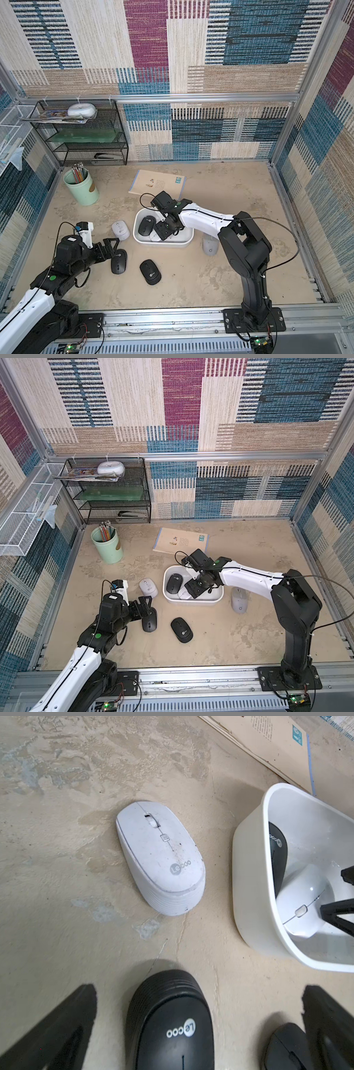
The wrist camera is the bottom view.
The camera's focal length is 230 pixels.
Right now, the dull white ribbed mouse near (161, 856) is 11 centimeters from the gripper tips.
